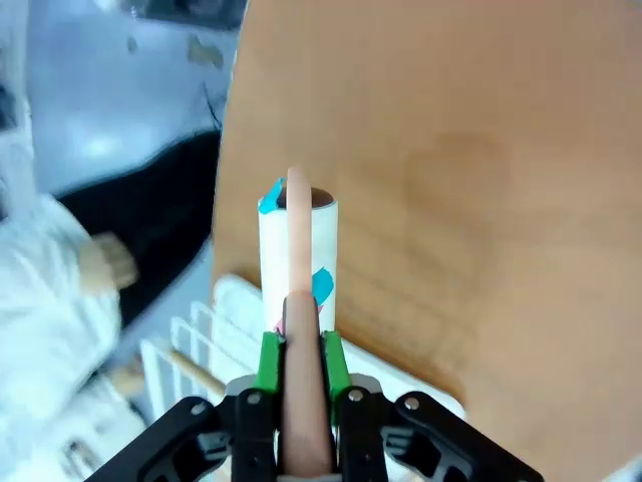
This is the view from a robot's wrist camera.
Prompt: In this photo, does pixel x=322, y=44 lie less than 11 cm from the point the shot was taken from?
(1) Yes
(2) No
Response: (2)

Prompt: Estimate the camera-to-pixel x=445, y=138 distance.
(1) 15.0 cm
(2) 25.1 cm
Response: (2)

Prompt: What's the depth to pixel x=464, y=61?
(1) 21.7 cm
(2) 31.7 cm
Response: (1)

